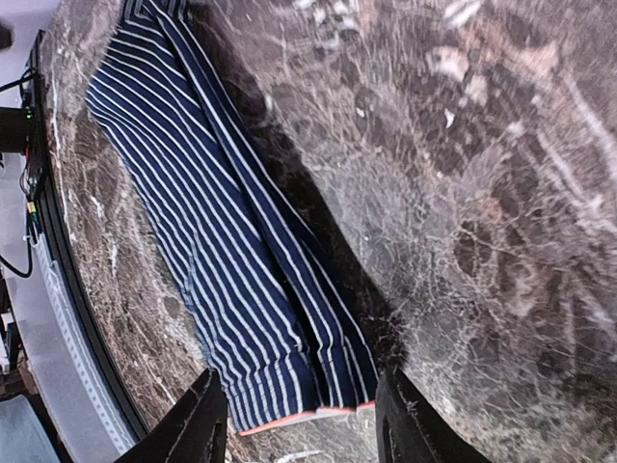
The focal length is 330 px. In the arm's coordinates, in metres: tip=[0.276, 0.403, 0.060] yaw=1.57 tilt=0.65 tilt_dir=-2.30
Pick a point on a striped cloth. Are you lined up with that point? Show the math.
Striped cloth: at (281, 338)
Where the gripper would land if it went straight down: (332, 371)
Error right in the image ≈ -0.022 m
Error up in the image ≈ 0.010 m
Image right, in the arm's axes = (cos(yaw), sin(yaw)) = (cos(1.57), sin(1.57)) = (0.001, 1.000)
Image up, in the arm's axes = (-sin(yaw), cos(yaw)) = (-1.000, 0.001)
Move = error right · image right + error up · image up = -0.022 · (0.001, 1.000) + 0.010 · (-1.000, 0.001) = (-0.010, -0.022) m
New position = tip + move = (0.276, 0.403) + (-0.010, -0.022) = (0.266, 0.381) m
Distance to move = √((-0.010)² + (-0.022)²) = 0.024 m
Lined up (within 0.02 m)? 0.024 ≥ 0.02, so no
